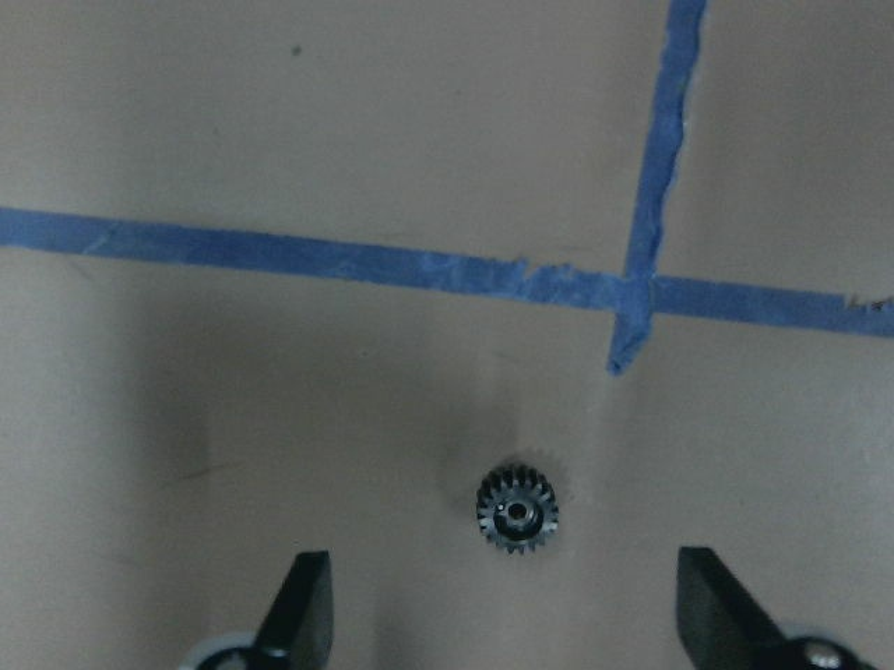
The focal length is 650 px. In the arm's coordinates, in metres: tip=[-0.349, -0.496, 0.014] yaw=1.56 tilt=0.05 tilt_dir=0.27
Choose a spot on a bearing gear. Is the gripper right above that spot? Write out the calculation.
Bearing gear: pixel (517, 499)
Where the gripper would land: (496, 541)
Gap right in the picture ≈ 0.006 m
Gap up in the picture ≈ 0.012 m
Picture right, in the arm's axes = (cos(yaw), sin(yaw)) = (cos(1.56), sin(1.56)) = (0.011, 1.000)
Picture up, in the arm's axes = (-sin(yaw), cos(yaw)) = (-1.000, 0.011)
Move = gap right * picture right + gap up * picture up = 0.006 * (0.011, 1.000) + 0.012 * (-1.000, 0.011) = (-0.012, 0.006) m
New position = tip + move = (-0.349, -0.496) + (-0.012, 0.006) = (-0.361, -0.490) m
Length of the move = sqrt((-0.012)^2 + 0.006^2) = 0.013 m
Lined up (within 0.02 m)? 0.013 < 0.02, so yes
